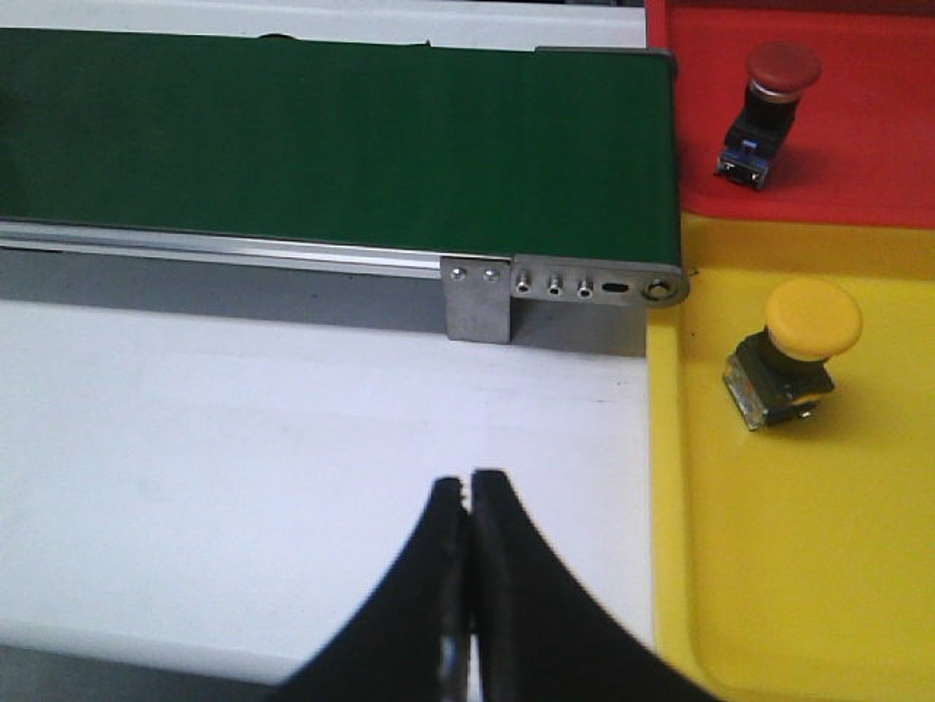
How far off is the red button near 783,66 from the fingertips in each gripper direction? right by 6.4 in, up by 2.7 in and forward by 12.2 in
how far forward along the tool axis is the red tray near 855,164 relative to the finger tips approximately 14.1 in
The red tray near 855,164 relative to the end effector axis, up/down, as seen from the wrist camera? up by 0.5 in
Euclidean distance, fingertips → the yellow button near 813,318? approximately 9.1 in
What distance along the pointing axis separates the jaws from the yellow tray near 794,530? approximately 6.9 in
Sideways adjustment for the red tray near 855,164? right by 9.3 in
